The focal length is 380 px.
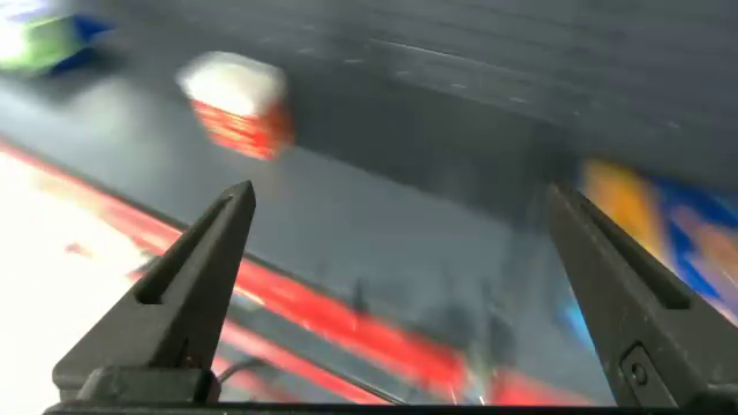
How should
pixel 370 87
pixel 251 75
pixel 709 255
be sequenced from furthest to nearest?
pixel 370 87 > pixel 251 75 > pixel 709 255

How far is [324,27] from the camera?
0.491 meters

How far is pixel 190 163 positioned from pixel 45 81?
11.53 inches

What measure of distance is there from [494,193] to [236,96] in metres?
0.271

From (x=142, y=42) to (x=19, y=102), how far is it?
0.584ft

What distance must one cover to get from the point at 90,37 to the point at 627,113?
0.702 meters

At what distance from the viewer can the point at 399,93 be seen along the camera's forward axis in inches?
18.77

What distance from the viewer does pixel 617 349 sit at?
87 millimetres

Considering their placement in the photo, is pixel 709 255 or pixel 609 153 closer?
pixel 709 255

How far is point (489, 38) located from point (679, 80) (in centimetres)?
18.4

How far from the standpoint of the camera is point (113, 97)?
494 millimetres

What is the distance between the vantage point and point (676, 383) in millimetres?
68

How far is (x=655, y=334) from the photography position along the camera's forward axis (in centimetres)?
7.4

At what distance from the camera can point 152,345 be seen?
69 millimetres

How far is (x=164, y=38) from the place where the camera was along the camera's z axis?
22.51 inches

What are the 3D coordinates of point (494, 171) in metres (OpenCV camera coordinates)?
(0.133, -0.039, 0.400)

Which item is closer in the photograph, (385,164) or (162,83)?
(385,164)

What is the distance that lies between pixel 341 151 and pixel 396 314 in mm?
192

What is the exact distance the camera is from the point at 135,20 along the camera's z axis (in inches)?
23.93

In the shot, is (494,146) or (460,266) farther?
(494,146)

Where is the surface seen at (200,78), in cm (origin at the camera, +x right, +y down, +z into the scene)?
(-17.0, -13.1, 38.3)

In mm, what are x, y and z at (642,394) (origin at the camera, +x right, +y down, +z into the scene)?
(56, 38, 78)

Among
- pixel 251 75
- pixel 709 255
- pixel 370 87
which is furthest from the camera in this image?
pixel 370 87
